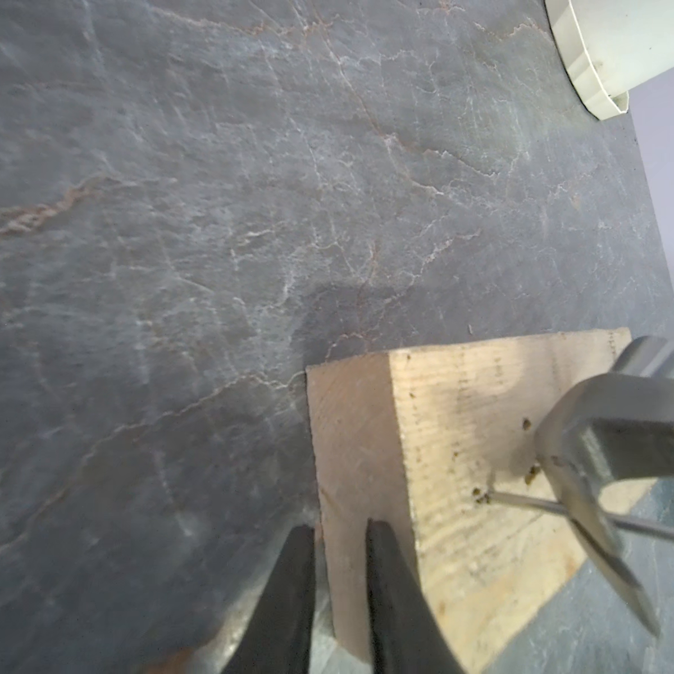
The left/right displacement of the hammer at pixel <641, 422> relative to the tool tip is eight centimetres to the right.
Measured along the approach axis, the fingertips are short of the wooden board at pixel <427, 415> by two centimetres.
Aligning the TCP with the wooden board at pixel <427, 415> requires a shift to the right.
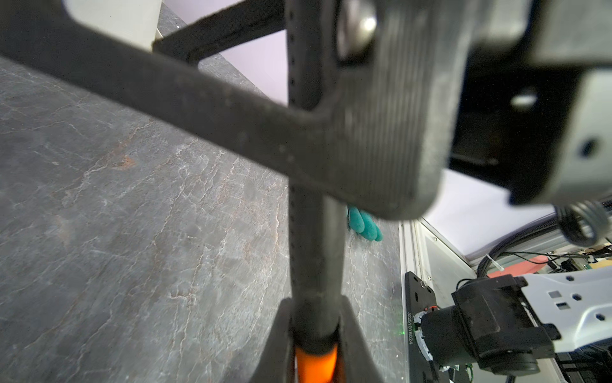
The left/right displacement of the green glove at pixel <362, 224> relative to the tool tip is nine centimetres to the right.
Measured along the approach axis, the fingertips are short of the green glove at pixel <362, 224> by twenty-three centimetres.
